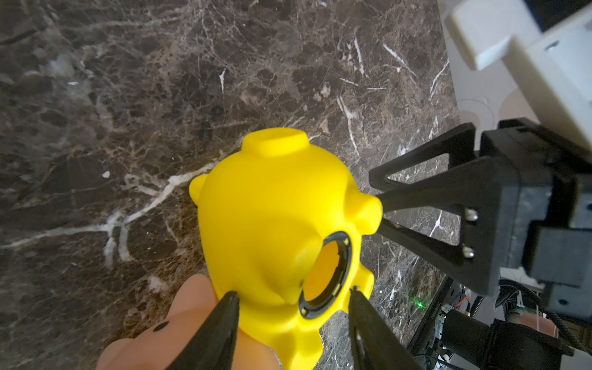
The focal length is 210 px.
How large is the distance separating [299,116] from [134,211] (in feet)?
0.509

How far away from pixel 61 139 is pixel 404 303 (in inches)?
16.60

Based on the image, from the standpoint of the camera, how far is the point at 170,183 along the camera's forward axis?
15.0 cm

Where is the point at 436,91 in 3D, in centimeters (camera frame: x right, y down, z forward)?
(24.6, -15.0, 35.4)

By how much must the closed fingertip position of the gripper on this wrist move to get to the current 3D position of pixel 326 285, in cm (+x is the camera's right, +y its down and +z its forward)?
(1.9, 0.2, 2.0)

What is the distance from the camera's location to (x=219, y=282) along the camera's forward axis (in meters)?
0.098

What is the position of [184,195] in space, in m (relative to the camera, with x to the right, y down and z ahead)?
(-0.081, 0.008, 0.156)

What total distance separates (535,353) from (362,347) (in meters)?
0.380

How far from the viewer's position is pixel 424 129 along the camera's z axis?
13.27 inches

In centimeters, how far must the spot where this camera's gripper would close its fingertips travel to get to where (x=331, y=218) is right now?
4.0

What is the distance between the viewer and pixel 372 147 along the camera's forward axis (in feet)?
0.884

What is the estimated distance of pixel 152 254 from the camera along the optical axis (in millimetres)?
146

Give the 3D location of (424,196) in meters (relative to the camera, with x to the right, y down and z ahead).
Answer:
(0.072, 0.006, 0.113)

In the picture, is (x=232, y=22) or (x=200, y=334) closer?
(x=200, y=334)

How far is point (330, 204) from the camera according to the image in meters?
0.097

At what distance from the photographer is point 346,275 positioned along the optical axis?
11.5cm

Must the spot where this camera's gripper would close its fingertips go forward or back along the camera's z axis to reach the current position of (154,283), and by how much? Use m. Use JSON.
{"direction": "forward", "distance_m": 0.052}

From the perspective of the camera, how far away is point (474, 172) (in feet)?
0.324

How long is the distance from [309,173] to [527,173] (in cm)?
9.0

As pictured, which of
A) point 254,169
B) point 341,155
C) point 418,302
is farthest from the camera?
point 418,302

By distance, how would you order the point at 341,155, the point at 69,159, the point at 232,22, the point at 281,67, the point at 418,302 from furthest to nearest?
the point at 418,302
the point at 341,155
the point at 281,67
the point at 232,22
the point at 69,159

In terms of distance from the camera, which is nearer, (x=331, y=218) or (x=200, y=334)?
(x=200, y=334)

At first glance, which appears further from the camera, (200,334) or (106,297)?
(106,297)

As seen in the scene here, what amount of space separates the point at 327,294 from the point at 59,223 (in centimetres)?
16.0

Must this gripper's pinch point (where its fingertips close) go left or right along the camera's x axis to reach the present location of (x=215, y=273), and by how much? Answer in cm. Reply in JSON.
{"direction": "left", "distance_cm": 3.7}

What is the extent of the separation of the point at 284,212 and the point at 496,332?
1.424 ft

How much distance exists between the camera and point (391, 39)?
282 mm
